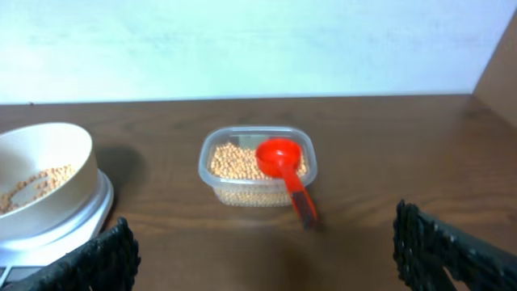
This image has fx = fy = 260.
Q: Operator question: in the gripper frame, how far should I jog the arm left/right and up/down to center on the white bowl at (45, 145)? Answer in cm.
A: left: 31.0 / down: 8.9
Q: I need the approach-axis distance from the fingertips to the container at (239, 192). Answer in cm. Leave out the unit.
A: 22.0
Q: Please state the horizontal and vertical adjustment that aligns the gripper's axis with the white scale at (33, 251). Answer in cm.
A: left: 26.8 / down: 17.6
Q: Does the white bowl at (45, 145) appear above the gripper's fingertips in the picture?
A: yes
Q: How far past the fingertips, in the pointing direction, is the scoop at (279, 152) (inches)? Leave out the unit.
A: 10.7
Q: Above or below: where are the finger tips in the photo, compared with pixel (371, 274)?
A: above
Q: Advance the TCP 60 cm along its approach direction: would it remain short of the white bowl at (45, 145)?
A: no
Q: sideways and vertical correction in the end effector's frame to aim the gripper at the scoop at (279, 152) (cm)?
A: right: 3.2 / down: 9.9
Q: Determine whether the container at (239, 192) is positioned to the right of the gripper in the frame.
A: no
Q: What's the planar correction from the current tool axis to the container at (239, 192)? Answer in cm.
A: left: 2.4 / down: 13.3
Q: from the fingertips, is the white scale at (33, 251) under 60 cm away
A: yes
